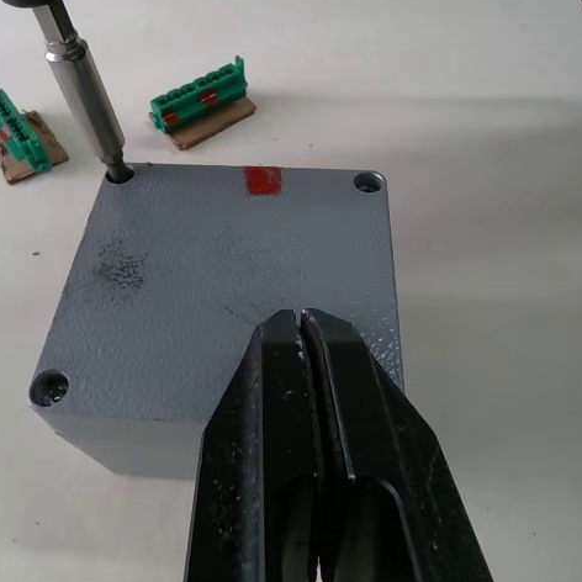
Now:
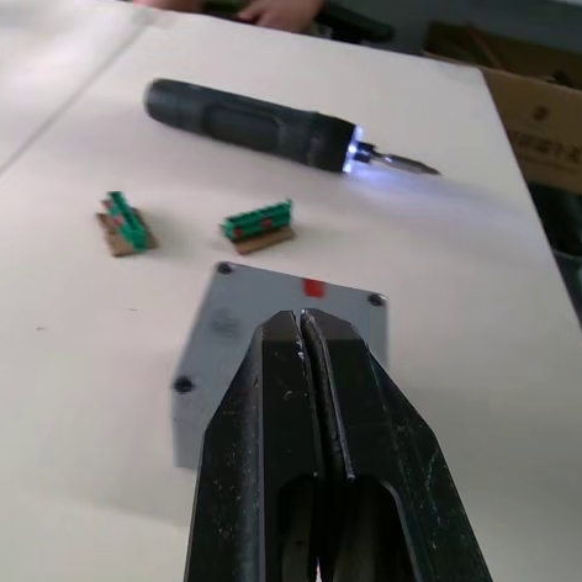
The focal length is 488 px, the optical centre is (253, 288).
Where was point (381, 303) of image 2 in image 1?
[376, 187]
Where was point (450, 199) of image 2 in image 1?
[464, 20]
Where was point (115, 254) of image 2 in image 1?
[10, 180]
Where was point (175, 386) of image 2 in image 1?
[41, 390]
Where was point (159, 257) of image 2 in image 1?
[69, 172]
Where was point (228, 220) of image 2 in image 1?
[156, 103]
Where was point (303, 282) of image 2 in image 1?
[248, 175]
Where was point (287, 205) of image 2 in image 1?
[238, 66]
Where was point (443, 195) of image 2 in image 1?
[453, 16]
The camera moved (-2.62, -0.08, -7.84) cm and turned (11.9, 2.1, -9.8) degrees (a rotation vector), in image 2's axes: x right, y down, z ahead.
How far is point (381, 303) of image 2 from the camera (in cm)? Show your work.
Match in image 1: (376, 187)
Lens distortion: small
With the camera's turn undone = (376, 187) rotated by (-11.9, -2.1, 9.8) degrees = (362, 310)
Shift in x = 362 - 381 = -19 px
Pixels from centre = 362 - 253 = 109 px
Depth = (focal length · move right - pixels from centre · move ahead) / shift = (488 · (-2.62) - 109 · (-7.84)) / (-19) = (-1278.56 - (-854.56)) / (-19) = -424 / (-19) = 22.3 cm
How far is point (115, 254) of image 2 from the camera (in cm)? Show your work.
Match in image 1: (10, 180)
Lens distortion: small
With the camera's turn undone = (10, 180) rotated by (-11.9, -2.1, 9.8) degrees = (9, 241)
Shift in x = 9 - 115 = -106 px
Pixels from centre = 9 - 253 = -244 px
Depth = (focal length · move right - pixels from centre · move ahead) / shift = (488 · (-2.62) - (-244) · (-7.84)) / (-106) = (-1278.56 - 1912.96) / (-106) = -3191.52 / (-106) = 30.1 cm
